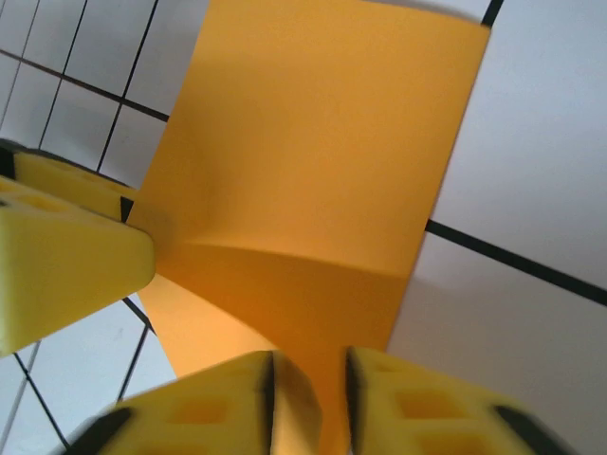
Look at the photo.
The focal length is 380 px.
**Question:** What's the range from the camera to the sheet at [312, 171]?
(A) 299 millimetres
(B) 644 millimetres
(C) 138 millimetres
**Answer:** C

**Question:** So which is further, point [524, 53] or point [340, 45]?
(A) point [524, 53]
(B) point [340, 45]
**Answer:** B

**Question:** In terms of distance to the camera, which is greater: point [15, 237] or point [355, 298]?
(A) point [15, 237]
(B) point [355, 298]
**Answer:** B

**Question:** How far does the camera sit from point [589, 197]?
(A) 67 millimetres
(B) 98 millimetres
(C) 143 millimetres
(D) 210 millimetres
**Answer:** B

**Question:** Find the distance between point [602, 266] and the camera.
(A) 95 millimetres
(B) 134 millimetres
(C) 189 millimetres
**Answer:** A

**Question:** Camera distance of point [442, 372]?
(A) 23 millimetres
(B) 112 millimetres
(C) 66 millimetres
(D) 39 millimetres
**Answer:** B

